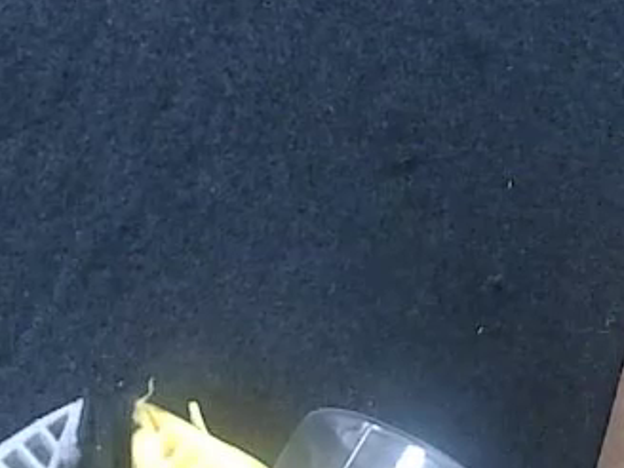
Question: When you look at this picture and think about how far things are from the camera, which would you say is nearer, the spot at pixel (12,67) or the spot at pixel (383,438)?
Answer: The spot at pixel (383,438).

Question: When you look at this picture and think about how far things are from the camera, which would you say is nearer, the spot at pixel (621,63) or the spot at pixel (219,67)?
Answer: The spot at pixel (219,67).

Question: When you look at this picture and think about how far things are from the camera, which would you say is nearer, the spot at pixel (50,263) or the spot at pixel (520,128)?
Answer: The spot at pixel (50,263).

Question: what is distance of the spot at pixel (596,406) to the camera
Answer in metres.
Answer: Roughly 0.188 m.

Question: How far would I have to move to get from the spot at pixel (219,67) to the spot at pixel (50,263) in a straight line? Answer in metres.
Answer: Roughly 0.058 m.

